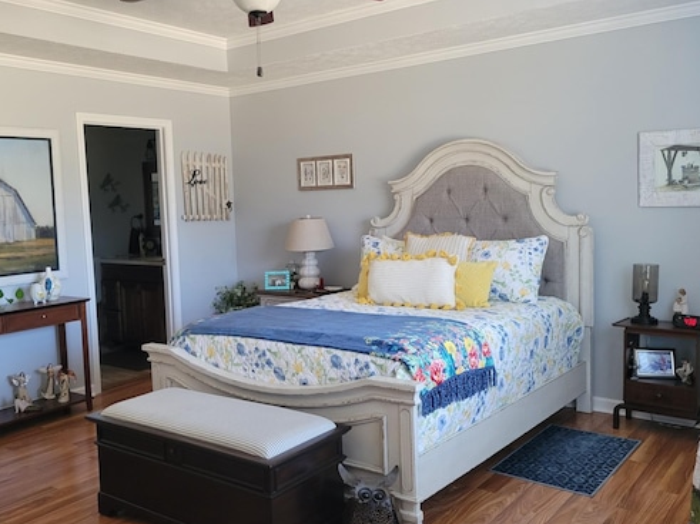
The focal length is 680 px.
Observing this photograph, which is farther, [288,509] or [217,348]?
[217,348]

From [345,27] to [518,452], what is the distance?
2.86 metres

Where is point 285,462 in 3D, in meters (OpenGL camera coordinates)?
(-0.23, -0.72, -2.46)

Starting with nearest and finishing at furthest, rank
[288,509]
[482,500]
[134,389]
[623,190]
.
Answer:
1. [288,509]
2. [482,500]
3. [623,190]
4. [134,389]

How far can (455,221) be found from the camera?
4.66 m

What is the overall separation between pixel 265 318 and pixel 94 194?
4.13 m

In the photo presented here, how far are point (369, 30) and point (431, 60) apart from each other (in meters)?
0.57

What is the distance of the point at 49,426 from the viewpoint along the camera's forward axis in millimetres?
4297

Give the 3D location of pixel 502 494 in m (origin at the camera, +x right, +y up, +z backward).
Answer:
(0.70, -1.07, -3.19)

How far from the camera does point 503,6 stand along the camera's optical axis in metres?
3.90

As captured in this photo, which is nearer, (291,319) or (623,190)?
(291,319)

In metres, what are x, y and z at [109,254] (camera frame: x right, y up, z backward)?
(-2.49, 0.08, -6.93)

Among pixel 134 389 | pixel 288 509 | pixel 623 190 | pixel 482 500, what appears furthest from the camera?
pixel 134 389

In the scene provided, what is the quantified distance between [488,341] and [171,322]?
3.17 meters

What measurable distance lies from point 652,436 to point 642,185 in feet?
4.70

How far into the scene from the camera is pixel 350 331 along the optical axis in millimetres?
3160

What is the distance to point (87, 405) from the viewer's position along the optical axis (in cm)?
456

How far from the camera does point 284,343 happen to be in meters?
3.11

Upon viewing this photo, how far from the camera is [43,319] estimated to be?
423 centimetres

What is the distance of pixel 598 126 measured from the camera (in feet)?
13.7

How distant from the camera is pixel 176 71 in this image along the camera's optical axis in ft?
16.5

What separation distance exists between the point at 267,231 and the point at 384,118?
1494 mm

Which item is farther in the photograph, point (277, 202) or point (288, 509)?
point (277, 202)
